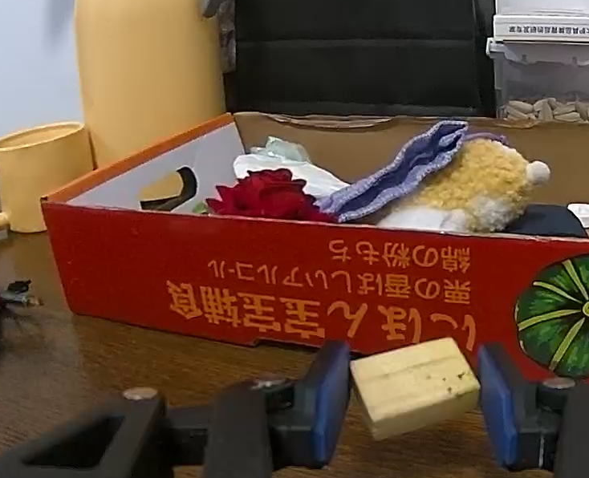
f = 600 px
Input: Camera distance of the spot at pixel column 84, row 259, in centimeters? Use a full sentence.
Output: The spot at pixel column 84, row 259 appears at a camera distance of 31.7 cm.
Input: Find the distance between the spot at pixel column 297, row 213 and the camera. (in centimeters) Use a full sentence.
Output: The z-distance from the camera to the spot at pixel column 297, row 213 is 28.0 cm.
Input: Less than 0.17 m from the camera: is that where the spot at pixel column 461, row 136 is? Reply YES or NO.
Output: NO
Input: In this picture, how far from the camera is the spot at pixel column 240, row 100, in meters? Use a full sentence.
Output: The estimated depth of the spot at pixel column 240, row 100 from the camera is 0.621 m.
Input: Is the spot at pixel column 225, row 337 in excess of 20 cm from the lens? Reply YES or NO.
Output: YES
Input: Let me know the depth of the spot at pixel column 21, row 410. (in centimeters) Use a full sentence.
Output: The spot at pixel column 21, row 410 is at a depth of 25.8 cm.
